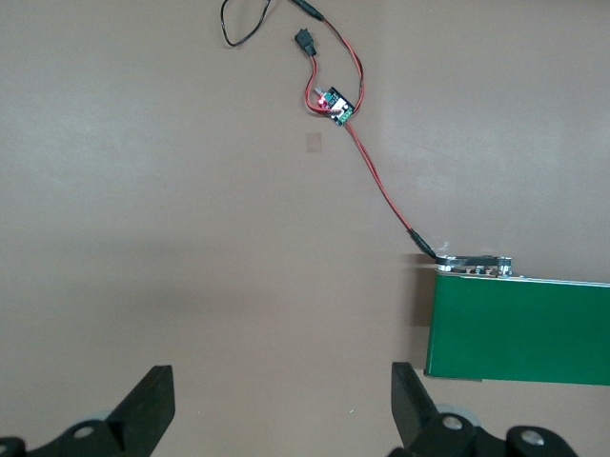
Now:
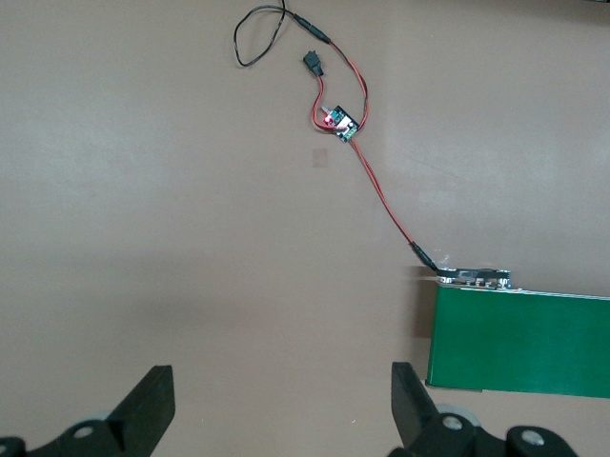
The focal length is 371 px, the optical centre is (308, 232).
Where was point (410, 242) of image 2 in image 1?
[408, 229]
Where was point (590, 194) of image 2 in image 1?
[595, 177]
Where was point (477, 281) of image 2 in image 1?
[478, 268]
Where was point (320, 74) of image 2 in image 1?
[313, 54]
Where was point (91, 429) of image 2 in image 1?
on the gripper
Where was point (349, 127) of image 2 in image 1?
[344, 109]
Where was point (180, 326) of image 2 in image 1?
[173, 318]
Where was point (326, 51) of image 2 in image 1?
[319, 29]
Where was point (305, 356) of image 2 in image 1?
[301, 347]
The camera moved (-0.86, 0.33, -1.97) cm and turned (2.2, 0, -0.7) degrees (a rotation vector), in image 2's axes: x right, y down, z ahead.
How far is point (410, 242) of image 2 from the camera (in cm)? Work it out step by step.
Same point in image 1: (408, 229)
Lens distortion: small
Corrected for the turn = (408, 229) rotated by (-2.2, 0, 0.7) degrees = (408, 244)
Parallax in x = 408 - 410 = -2 px, too small to triangulate
Estimated depth ≈ 59.4 cm
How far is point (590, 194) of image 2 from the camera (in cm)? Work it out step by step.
Same point in image 1: (595, 177)
Lens distortion: small
Corrected for the turn = (595, 177) rotated by (-2.2, 0, 0.7) degrees = (594, 195)
Parallax in x = 594 - 590 = 4 px, too small to triangulate
Estimated depth ≈ 59.6 cm
